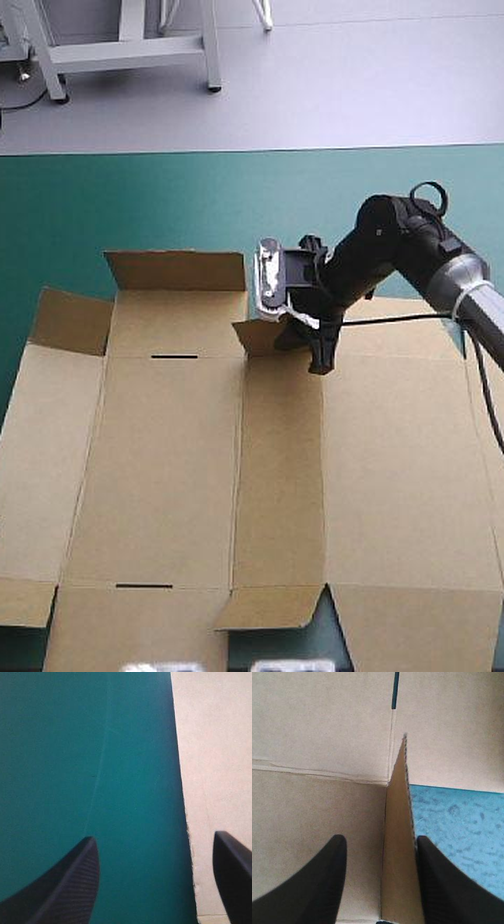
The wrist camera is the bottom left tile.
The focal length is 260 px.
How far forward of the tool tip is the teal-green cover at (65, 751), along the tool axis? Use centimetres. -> Approx. 22.7 cm.
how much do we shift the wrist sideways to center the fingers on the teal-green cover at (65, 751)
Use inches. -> About 4.3 in to the left.
